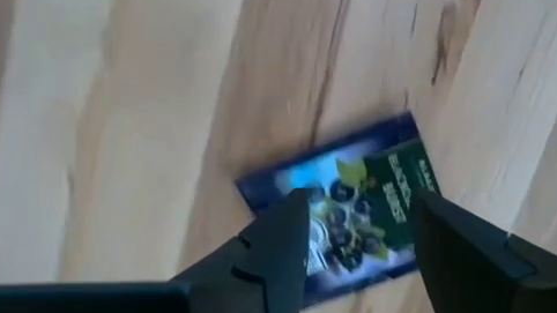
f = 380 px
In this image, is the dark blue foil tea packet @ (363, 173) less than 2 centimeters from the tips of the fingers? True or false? False
